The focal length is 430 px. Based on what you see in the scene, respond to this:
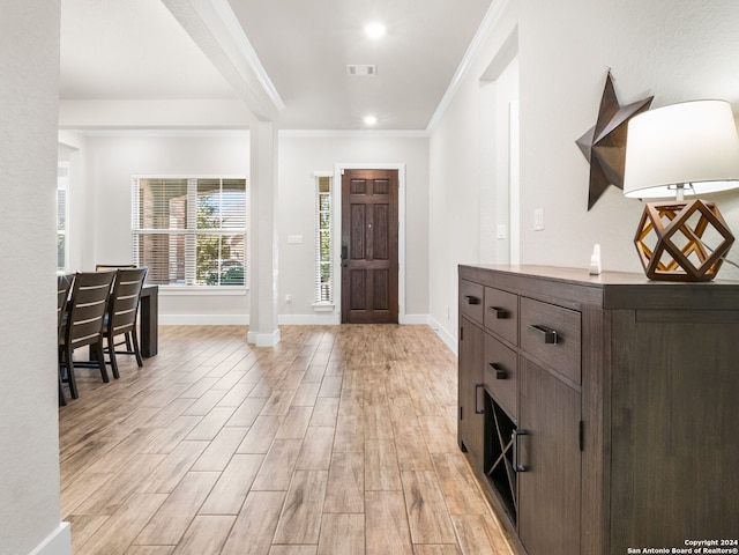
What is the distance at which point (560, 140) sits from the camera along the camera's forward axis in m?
2.12

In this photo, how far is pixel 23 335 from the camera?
1.22 meters

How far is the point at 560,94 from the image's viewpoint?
6.98 ft

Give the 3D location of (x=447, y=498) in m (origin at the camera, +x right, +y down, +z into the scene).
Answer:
(0.31, 0.89, 1.74)

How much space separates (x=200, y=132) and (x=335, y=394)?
4.67 m

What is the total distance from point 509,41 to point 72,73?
4.18m

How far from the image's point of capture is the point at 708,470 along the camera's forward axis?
0.86 m

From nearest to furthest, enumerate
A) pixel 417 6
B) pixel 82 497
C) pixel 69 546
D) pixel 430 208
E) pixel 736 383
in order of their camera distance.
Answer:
pixel 736 383 → pixel 69 546 → pixel 82 497 → pixel 417 6 → pixel 430 208

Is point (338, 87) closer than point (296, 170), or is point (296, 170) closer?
point (338, 87)

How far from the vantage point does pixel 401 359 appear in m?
4.15

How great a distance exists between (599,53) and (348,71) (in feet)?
8.88

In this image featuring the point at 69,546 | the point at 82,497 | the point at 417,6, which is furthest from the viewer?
the point at 417,6

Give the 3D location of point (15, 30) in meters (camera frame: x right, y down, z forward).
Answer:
(-0.97, -0.67, 1.18)

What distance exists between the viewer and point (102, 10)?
10.4 feet

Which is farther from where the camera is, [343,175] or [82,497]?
[343,175]

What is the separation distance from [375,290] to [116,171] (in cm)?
405

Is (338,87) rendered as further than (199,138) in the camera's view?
No

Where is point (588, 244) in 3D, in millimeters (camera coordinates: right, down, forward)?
(931, -140, 1844)

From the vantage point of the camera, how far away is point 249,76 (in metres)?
3.84

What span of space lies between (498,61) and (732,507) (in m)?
3.10

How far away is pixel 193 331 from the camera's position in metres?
5.73

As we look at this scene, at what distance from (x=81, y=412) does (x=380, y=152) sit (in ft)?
15.5

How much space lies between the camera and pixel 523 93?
2611mm
